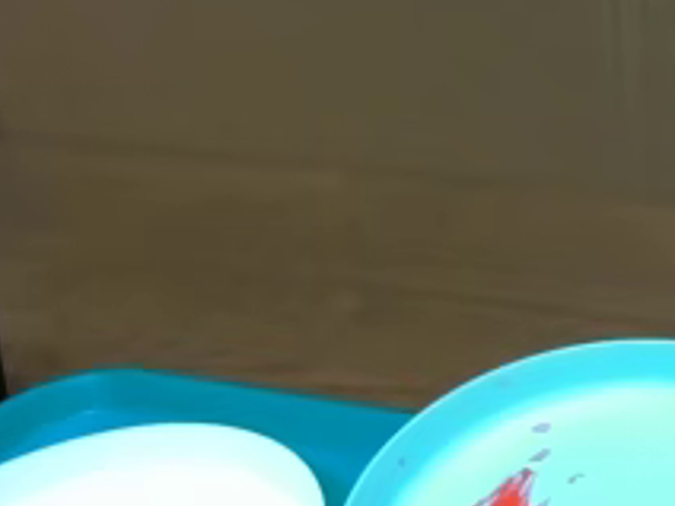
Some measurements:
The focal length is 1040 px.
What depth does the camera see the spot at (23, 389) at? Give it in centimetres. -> 54.0 cm
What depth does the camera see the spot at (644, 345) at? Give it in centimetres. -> 41.0 cm
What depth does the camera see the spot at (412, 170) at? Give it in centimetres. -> 79.0 cm
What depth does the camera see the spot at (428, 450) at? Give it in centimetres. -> 40.2 cm
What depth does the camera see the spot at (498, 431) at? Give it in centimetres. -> 40.9 cm
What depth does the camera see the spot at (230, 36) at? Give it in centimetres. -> 85.9 cm
